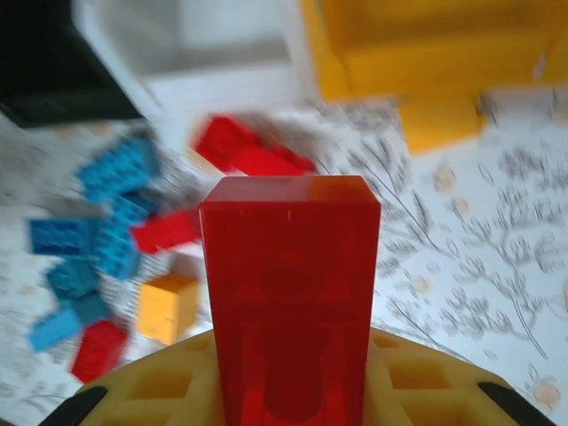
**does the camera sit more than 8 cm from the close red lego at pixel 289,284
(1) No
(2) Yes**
1

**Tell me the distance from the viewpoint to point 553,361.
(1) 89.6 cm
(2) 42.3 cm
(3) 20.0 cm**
3

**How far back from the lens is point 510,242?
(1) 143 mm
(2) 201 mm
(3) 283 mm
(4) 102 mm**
2

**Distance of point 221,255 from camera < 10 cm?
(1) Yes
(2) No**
1

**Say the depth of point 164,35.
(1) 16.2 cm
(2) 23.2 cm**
2

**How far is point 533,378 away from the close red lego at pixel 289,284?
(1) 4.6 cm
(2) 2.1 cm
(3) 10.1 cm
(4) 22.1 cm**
4

